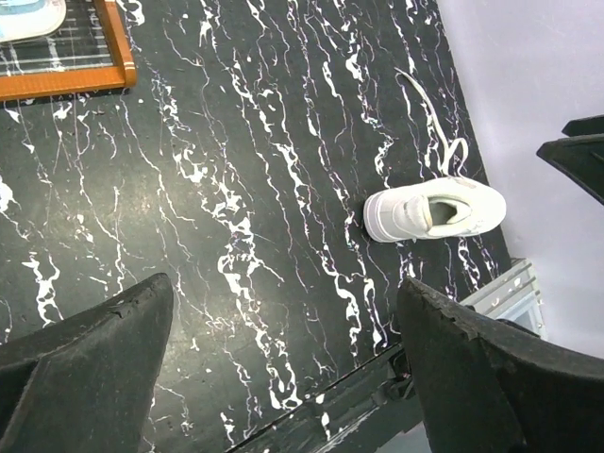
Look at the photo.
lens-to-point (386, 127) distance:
0.641 metres
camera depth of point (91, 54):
0.425 metres
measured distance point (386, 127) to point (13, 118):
0.487 metres
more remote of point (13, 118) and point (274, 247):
point (274, 247)
